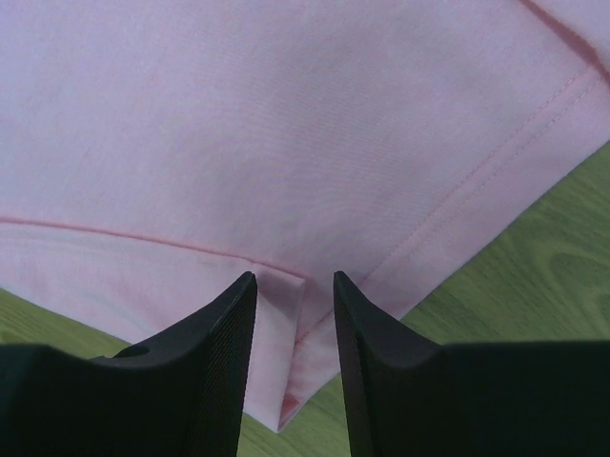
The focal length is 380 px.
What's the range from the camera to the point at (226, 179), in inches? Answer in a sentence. Measured from the camera, the point at (226, 179) is 6 inches away.
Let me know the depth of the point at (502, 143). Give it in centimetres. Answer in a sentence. From the viewpoint of this photo, the point at (502, 143) is 13 centimetres away.
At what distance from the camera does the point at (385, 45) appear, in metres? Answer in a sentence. The point at (385, 45) is at a depth of 0.13 metres.
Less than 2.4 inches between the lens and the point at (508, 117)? No.
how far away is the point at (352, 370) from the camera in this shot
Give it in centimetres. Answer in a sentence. Looking through the camera, the point at (352, 370) is about 9 centimetres away.
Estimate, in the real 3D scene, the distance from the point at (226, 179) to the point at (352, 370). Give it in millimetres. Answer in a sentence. A straight line from the point at (226, 179) to the point at (352, 370) would be 94 millimetres long.
